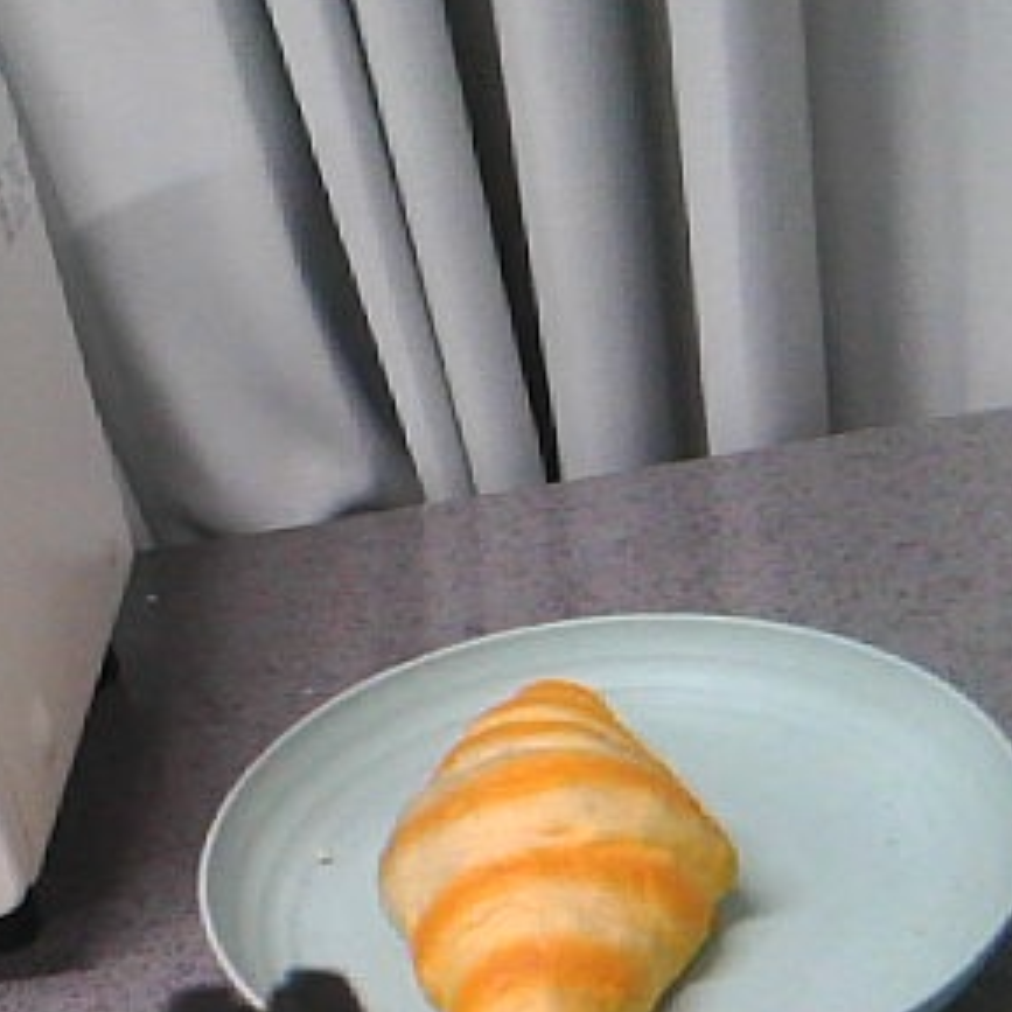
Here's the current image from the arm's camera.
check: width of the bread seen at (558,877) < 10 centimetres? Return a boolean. True
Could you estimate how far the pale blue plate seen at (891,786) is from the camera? That's 43.9 centimetres.
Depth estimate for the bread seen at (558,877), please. 38.1 centimetres or so.
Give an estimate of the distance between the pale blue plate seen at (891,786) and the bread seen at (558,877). Close to 11.2 centimetres.
